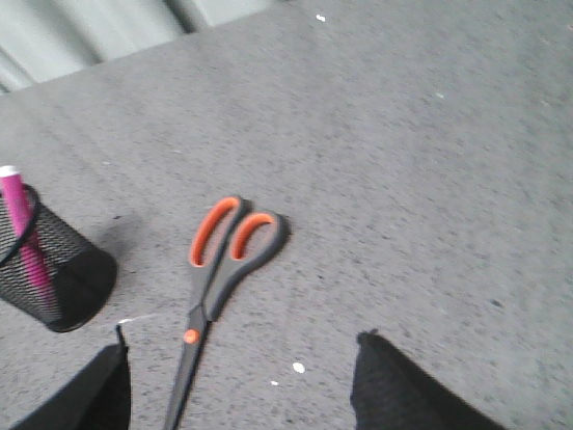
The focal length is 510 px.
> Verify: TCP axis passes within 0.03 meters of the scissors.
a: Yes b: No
b: No
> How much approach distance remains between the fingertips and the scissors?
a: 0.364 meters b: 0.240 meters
b: 0.240 meters
